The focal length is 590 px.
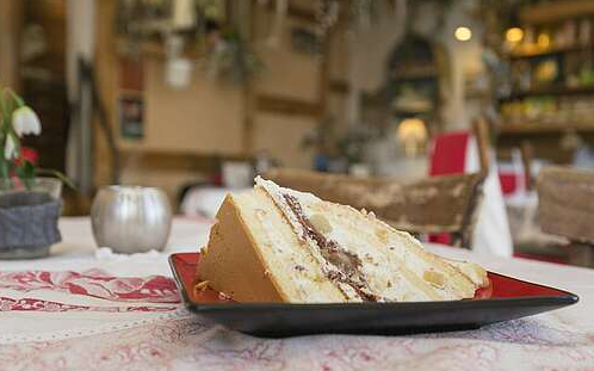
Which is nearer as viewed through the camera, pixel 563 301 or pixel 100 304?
pixel 563 301

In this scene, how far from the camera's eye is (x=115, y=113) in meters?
5.74

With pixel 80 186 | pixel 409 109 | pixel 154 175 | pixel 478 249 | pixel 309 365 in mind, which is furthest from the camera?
pixel 409 109

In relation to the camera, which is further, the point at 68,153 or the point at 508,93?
the point at 508,93

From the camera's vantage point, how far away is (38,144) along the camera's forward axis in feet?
19.9

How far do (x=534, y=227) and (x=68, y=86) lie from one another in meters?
4.08

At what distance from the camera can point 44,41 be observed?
6501 mm

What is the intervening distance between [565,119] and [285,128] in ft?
10.9

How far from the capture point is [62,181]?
3.46 ft

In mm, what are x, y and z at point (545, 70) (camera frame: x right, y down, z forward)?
(2874, -1323, 6797)

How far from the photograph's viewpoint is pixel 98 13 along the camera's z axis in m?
5.59

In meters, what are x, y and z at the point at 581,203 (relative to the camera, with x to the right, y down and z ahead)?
(0.58, 0.04, 1.19)

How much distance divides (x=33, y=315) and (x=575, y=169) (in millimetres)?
1105

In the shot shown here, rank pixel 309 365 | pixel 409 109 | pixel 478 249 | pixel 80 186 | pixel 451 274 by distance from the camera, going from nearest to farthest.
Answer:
pixel 309 365, pixel 451 274, pixel 478 249, pixel 80 186, pixel 409 109

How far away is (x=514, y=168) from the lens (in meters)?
4.64

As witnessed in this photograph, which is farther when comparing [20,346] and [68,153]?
[68,153]

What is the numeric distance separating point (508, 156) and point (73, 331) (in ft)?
23.0

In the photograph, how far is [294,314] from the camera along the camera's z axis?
42 cm

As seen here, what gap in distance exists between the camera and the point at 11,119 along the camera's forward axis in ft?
3.35

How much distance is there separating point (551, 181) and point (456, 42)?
6593mm

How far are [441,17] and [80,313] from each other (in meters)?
7.55

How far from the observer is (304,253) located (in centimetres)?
53

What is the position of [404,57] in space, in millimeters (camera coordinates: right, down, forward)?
(1453, -1715, 7957)
